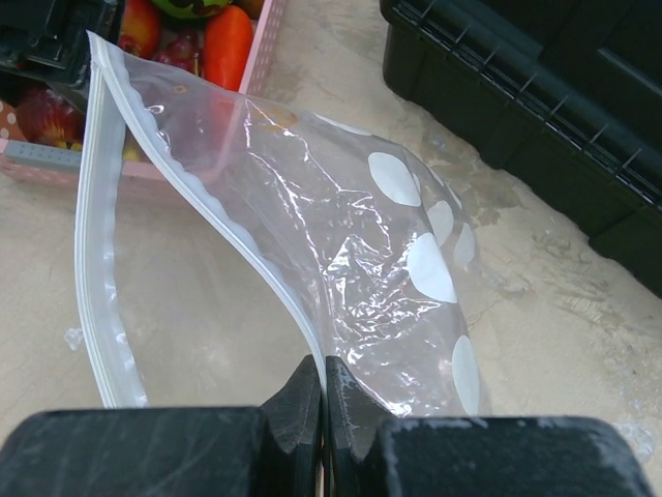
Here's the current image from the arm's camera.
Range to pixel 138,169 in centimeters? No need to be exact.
30 cm
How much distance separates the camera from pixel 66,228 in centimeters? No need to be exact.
37 cm
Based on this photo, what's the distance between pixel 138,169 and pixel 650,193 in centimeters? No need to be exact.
33 cm
